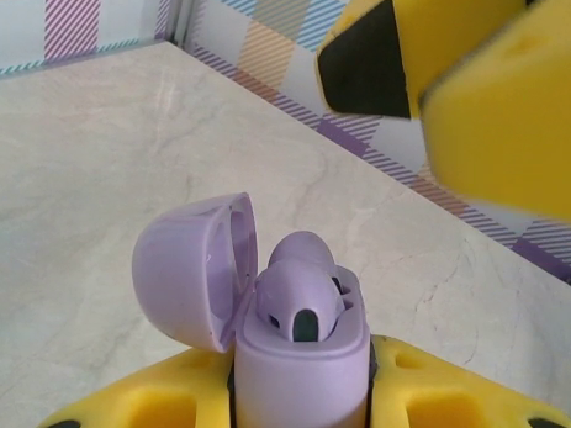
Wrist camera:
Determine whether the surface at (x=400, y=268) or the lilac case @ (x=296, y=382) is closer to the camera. The lilac case @ (x=296, y=382).
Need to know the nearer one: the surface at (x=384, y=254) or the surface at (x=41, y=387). The surface at (x=41, y=387).
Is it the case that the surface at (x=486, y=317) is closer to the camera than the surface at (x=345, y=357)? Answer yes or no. No.
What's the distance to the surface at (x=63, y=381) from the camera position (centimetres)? Around 33.3 cm.
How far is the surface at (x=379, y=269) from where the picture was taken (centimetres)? Around 52.5 cm.
